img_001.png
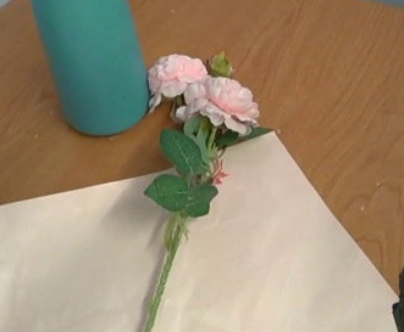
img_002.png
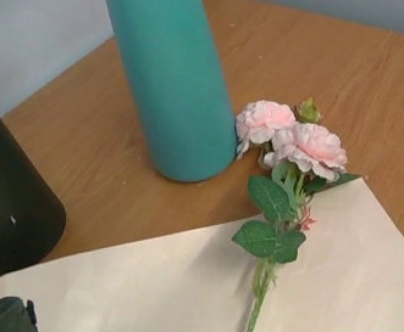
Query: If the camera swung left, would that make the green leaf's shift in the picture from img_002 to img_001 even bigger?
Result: no
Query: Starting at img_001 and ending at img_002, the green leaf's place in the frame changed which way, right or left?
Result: right
